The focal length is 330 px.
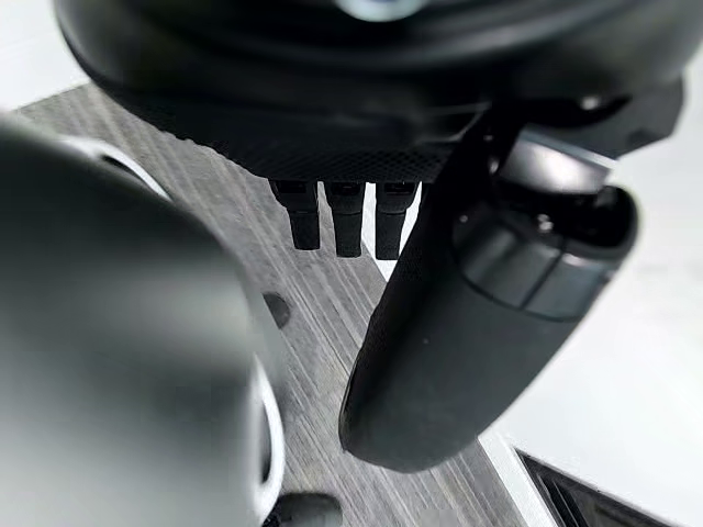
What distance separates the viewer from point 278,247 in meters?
0.583

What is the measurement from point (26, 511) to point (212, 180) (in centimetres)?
60.3

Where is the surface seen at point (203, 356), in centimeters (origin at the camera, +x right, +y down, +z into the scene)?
(-4.2, 2.0, 8.5)

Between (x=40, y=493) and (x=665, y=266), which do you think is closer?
(x=40, y=493)

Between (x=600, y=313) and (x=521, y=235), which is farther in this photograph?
(x=600, y=313)

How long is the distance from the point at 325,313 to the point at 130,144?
43.4 cm

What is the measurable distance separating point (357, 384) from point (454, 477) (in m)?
0.639

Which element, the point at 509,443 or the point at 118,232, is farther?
the point at 509,443

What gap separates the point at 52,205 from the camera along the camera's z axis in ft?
0.235

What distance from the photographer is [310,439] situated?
1.788 ft

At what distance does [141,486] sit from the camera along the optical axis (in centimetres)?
6.3

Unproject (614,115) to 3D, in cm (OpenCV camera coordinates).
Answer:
(3.3, -2.2, 4.4)

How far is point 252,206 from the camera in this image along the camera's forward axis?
0.583 metres

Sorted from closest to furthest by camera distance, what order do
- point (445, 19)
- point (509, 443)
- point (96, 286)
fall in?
point (445, 19), point (96, 286), point (509, 443)

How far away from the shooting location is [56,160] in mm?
81

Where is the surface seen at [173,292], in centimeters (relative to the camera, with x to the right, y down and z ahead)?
(-5.0, 0.4, 8.4)

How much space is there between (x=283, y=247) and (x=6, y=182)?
1.718 feet

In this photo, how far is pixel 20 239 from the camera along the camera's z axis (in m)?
0.063

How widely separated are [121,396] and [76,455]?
11 mm

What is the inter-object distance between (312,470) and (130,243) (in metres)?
0.563

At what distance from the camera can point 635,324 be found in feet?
0.758

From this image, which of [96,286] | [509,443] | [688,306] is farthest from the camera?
[509,443]

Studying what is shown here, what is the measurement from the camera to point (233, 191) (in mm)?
578
